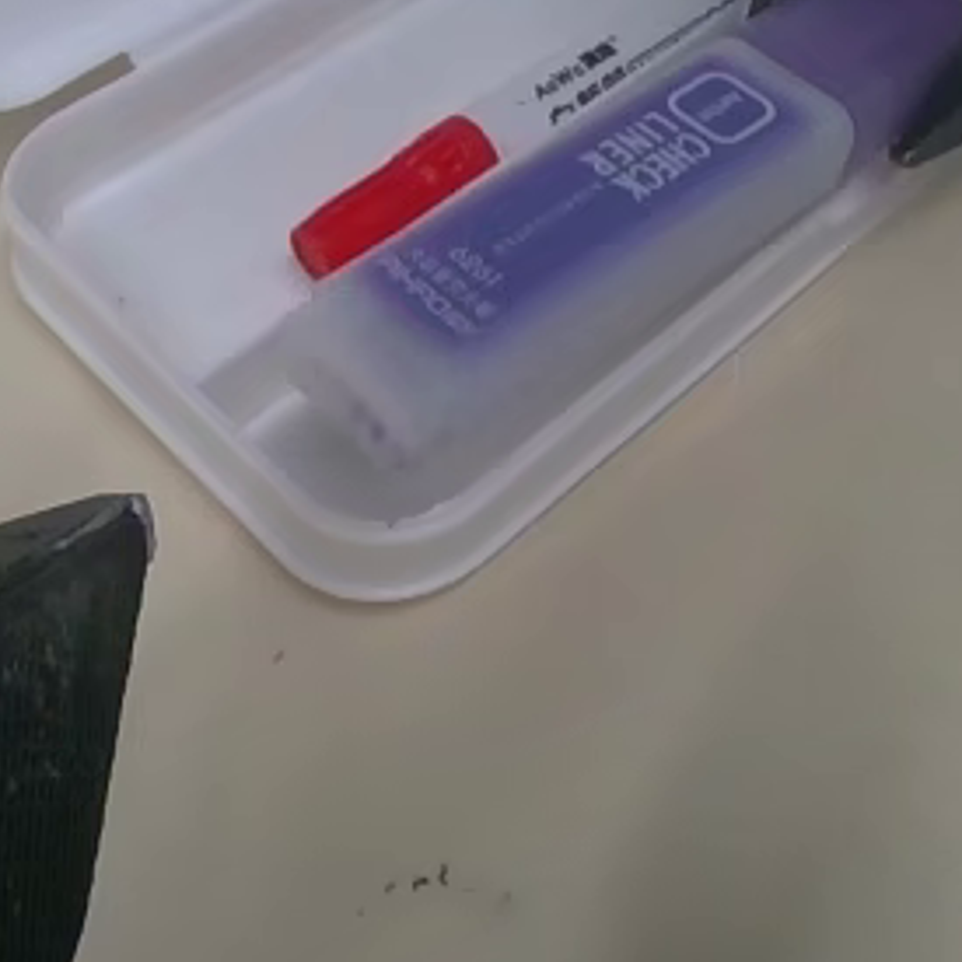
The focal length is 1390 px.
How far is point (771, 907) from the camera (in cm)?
17.2
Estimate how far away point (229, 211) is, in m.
0.224
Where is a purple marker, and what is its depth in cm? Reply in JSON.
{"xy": [467, 327], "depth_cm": 18.0}
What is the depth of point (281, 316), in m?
0.215
